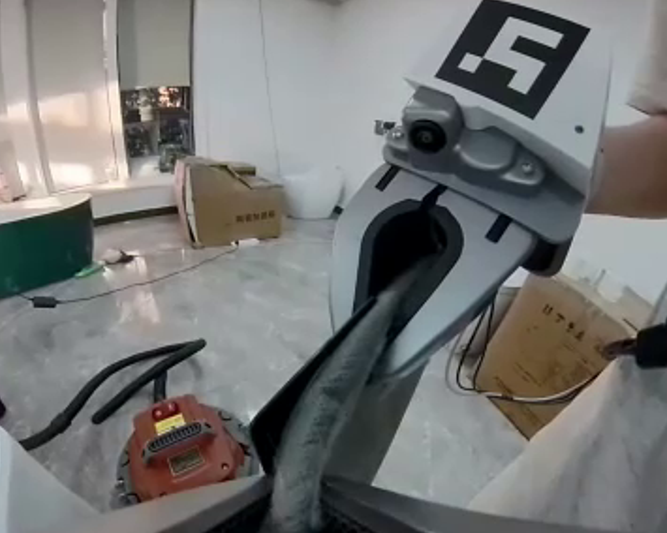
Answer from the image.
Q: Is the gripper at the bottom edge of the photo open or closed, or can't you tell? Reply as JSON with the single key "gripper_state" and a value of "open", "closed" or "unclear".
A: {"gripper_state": "closed"}
Q: For pixel (301, 280) and pixel (61, 511), which is farther from the camera?
A: Pixel (301, 280).
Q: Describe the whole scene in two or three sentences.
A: The camera looks out over a room with a shiny grey marble-patterned floor, white walls and a window at the back left. A red machine with a black hose sits on the floor at the lower left, and there are cardboard boxes near the back wall and on the right. On the right, a grey and white device with a small camera and a black-and-white square marker is held up close to the view, with a bare arm behind it.
